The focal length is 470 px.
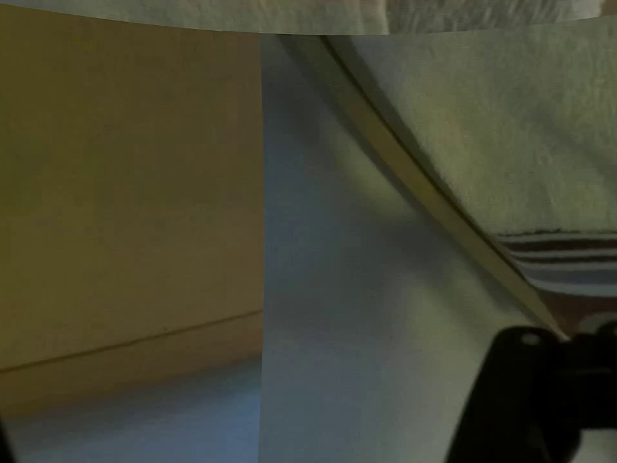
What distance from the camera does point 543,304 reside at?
179mm

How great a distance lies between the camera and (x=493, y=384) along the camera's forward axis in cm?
9.4

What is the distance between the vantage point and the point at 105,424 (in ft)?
0.632

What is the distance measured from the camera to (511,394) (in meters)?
0.091

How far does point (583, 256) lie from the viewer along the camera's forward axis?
0.521ft

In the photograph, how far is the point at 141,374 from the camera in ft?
0.648
